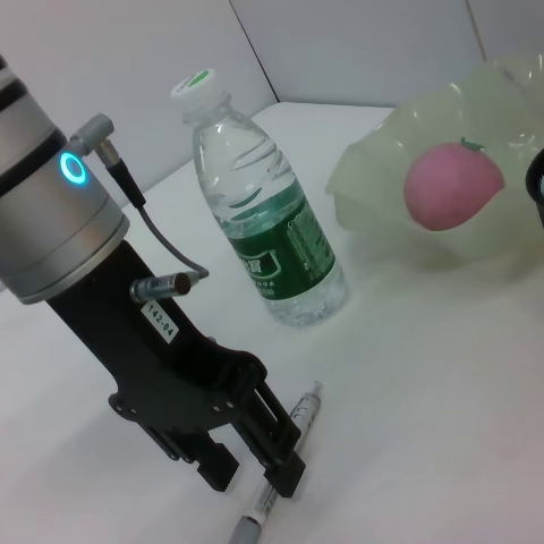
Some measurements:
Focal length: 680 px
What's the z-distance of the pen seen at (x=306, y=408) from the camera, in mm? 403
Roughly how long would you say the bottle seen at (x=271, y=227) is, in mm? 182
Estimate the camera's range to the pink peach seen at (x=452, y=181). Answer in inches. 17.4
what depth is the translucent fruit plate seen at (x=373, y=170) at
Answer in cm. 53.4
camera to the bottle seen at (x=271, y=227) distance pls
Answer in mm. 433
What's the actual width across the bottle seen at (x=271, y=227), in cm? 5.9
